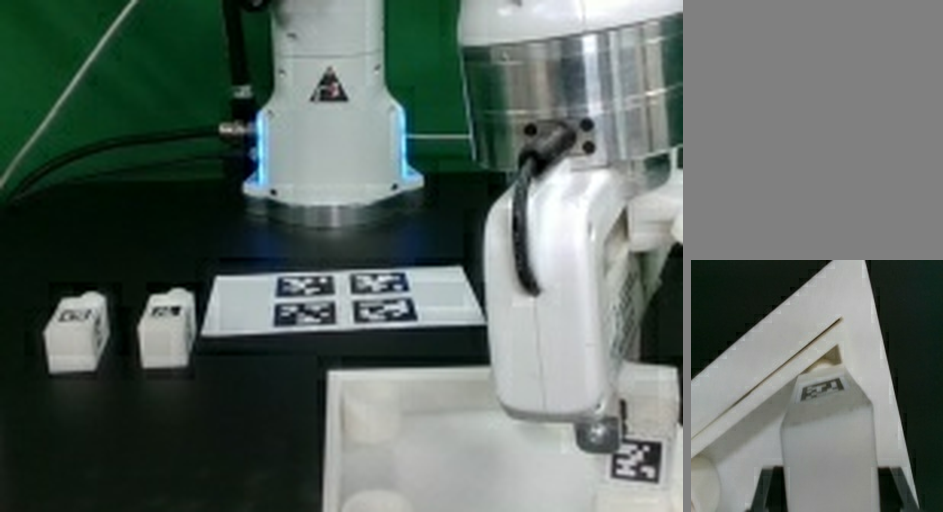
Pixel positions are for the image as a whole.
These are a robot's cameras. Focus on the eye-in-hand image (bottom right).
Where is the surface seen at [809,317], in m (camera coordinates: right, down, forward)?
(-0.006, -0.024, 0.115)

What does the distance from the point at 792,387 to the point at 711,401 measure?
57mm

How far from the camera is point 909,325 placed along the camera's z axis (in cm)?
14.3

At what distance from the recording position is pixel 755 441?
0.152 m

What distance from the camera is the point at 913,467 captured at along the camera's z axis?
0.508 ft

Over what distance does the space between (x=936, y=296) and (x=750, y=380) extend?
145mm

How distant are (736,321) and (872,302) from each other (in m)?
0.105

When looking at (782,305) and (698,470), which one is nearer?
(782,305)

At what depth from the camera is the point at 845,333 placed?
116mm

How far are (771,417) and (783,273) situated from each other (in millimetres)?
67

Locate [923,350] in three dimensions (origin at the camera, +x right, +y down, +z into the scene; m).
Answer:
(0.085, -0.015, 0.144)

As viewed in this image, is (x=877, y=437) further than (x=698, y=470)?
No

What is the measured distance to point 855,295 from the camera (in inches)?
4.45

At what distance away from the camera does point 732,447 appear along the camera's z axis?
0.504ft

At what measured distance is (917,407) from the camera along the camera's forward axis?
0.149 metres

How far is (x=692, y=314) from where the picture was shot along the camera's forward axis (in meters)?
0.143
